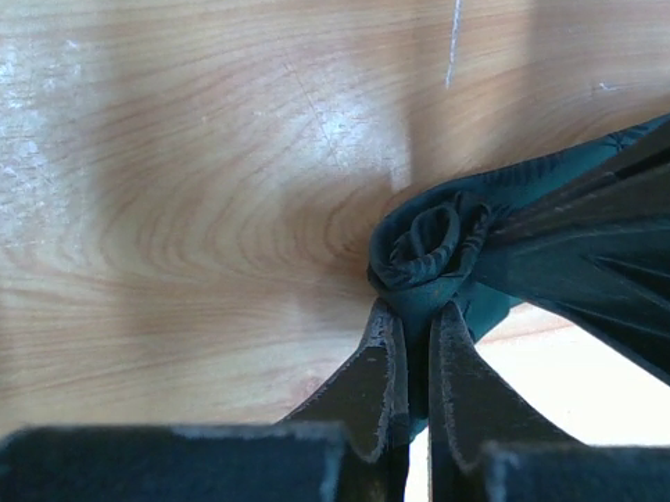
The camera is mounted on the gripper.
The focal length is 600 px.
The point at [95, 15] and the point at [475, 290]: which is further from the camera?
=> The point at [475, 290]
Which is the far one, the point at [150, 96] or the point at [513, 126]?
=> The point at [513, 126]
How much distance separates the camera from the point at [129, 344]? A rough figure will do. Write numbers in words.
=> Sixteen centimetres
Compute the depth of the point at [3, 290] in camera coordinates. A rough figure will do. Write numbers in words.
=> Fourteen centimetres
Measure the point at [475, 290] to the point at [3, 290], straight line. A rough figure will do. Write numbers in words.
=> Eleven centimetres
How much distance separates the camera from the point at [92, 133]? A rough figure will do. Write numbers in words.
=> Fourteen centimetres
